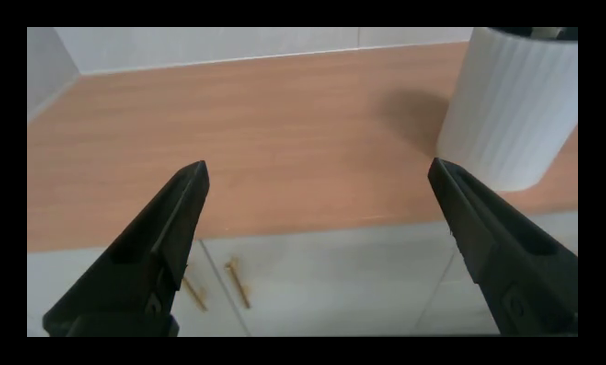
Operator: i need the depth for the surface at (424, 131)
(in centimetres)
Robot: 56.5
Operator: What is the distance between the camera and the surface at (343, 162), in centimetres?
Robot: 51.4
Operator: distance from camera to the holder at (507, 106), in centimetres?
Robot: 35.9
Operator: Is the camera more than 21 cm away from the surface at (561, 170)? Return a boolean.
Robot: True
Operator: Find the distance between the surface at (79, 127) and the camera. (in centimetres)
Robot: 63.7
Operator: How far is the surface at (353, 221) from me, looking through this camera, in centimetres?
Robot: 42.6
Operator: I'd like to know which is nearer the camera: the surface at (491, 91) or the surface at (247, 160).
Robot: surface at (491, 91)
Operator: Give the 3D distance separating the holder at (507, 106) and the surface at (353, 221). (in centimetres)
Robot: 23.9
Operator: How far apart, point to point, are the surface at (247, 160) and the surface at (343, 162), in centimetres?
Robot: 16.8
